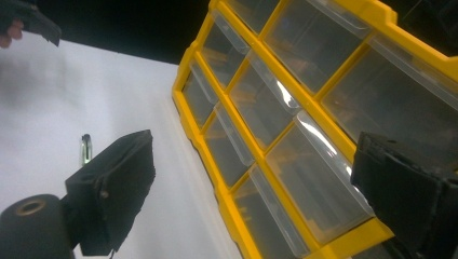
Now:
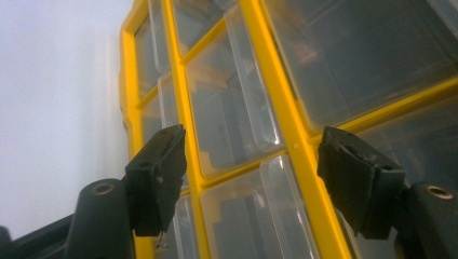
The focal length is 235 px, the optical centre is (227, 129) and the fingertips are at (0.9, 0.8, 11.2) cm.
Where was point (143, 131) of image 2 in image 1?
[209, 148]
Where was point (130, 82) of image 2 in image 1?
[190, 120]
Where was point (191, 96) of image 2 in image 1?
[239, 110]
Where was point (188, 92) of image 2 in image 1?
[236, 108]
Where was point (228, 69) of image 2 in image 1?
[252, 91]
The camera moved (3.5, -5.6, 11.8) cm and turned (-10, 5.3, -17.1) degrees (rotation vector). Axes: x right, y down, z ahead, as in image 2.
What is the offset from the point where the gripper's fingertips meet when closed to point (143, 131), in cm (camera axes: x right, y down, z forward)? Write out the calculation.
In image 1: (209, 148)
Lens distortion: small
Corrected for the turn = (209, 148) rotated by (10, -5.3, 17.1) degrees = (188, 98)
Parallax in x = 188 - 143 = 45 px
Pixels from centre = 188 - 227 = -39 px
Depth = (focal length × move right - pixels from centre × move ahead) / parallax = (235 × 3.5 - (-39) × 11.8) / 45 = (822.5 - (-460.2)) / 45 = 1282.7 / 45 = 28.5 cm
Right of the camera ≈ -10.3 cm
Down from the camera ≈ 0.2 cm
Offset = (right, down, depth) - fingertips = (-10.3, 0.2, 28.5) - (0.9, 0.8, 11.2) = (-11.2, -0.6, 17.3) cm
Would the fingertips close on that exact spot? no
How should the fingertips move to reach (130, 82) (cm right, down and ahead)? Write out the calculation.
In image 1: (190, 120)
Lens distortion: small
Corrected for the turn = (190, 120) rotated by (10, -5.3, 17.1) degrees = (177, 64)
Parallax in x = 177 - 130 = 47 px
Pixels from centre = 177 - 227 = -50 px
Depth = (focal length × move right - pixels from centre × move ahead) / parallax = (235 × 3.5 - (-50) × 11.8) / 47 = (822.5 - (-590)) / 47 = 1412.5 / 47 = 30.1 cm
Right of the camera ≈ -12.5 cm
Down from the camera ≈ -6.1 cm
Offset = (right, down, depth) - fingertips = (-12.5, -6.1, 30.1) - (0.9, 0.8, 11.2) = (-13.4, -6.9, 18.9) cm
Would the fingertips close on that exact spot? no
